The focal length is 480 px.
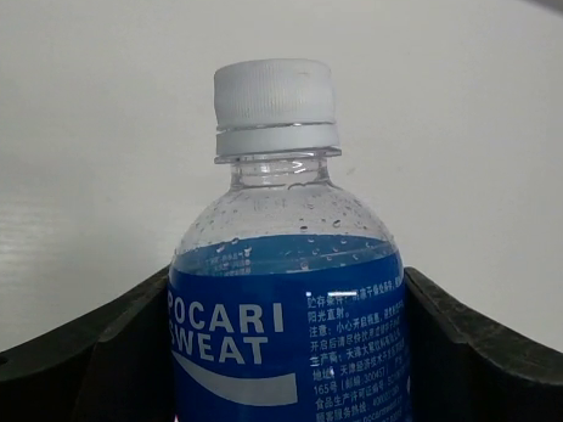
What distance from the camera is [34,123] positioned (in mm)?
265

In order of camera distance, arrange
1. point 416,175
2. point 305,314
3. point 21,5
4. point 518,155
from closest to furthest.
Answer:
point 305,314
point 21,5
point 416,175
point 518,155

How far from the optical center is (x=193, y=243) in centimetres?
11.1

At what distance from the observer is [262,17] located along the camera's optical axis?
1.050ft

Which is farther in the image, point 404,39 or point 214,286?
point 404,39

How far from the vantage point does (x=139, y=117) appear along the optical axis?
0.286 meters

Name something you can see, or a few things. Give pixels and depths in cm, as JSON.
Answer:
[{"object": "white-capped bottle", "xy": [288, 325], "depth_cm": 9.2}]

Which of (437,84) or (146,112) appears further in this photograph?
(437,84)

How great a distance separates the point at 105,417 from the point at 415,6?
372mm

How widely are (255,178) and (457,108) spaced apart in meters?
0.313

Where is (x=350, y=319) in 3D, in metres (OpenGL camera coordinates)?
(0.014, -0.022, -0.095)

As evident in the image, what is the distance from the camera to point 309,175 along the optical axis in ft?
0.383

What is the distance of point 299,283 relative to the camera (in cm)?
9.3

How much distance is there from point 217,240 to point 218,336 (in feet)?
0.069

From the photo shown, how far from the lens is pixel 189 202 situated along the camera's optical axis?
0.293 meters

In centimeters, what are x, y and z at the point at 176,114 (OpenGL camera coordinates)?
(-6.3, 5.8, -29.4)

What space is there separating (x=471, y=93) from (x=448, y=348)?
34.7 cm

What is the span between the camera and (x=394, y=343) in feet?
0.340
